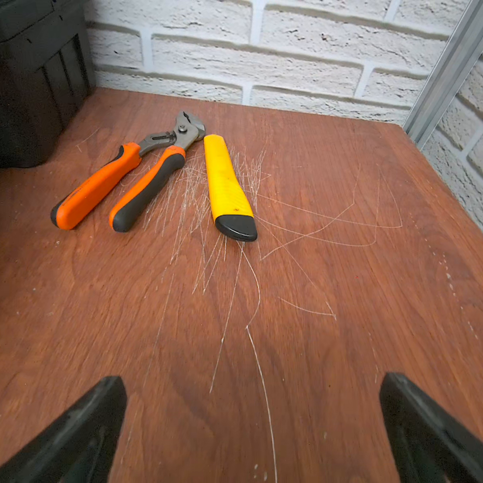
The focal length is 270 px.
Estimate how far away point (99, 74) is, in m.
0.377
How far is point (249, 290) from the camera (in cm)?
20.5
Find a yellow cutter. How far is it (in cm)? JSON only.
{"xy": [226, 179], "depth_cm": 25.7}
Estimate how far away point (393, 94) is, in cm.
41.9
